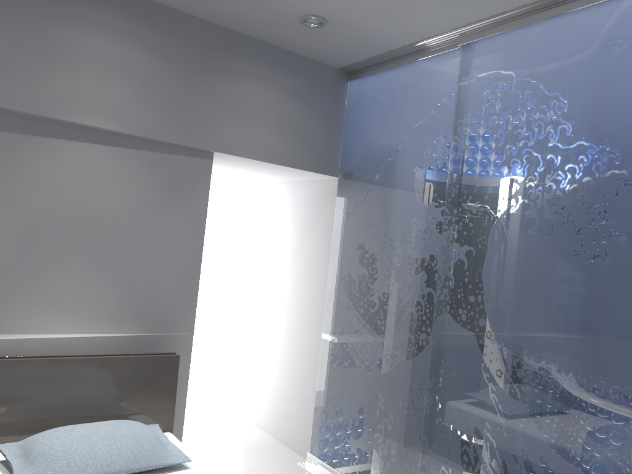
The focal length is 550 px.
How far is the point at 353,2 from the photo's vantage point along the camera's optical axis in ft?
9.14

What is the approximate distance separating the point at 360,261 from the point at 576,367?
1534 millimetres

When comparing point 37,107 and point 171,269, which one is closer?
point 37,107

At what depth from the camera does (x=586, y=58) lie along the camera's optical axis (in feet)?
7.87

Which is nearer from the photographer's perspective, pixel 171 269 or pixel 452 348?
pixel 452 348

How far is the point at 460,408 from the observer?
2.76 m

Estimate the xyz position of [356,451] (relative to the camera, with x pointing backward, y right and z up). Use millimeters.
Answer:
(-3402, 251, -1333)

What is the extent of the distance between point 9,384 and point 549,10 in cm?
306

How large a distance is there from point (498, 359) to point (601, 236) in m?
0.75

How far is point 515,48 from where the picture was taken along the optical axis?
271cm

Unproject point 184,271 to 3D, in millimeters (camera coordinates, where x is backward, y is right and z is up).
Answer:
(-3242, -777, -207)

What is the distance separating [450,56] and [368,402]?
2.09 meters

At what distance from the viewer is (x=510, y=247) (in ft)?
8.58

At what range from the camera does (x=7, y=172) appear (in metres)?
2.69

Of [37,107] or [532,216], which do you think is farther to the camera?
[37,107]

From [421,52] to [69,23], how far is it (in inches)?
76.6

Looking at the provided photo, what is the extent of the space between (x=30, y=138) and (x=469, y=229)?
2274 millimetres

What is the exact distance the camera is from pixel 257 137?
345 cm

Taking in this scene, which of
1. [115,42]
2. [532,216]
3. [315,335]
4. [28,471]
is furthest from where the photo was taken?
[315,335]

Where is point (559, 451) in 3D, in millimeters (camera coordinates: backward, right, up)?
(-2323, 1034, -910)

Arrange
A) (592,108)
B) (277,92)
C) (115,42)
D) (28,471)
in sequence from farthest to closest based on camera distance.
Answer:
(277,92) > (115,42) > (592,108) > (28,471)

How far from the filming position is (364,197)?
11.7 ft

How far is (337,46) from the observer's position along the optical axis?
11.2ft
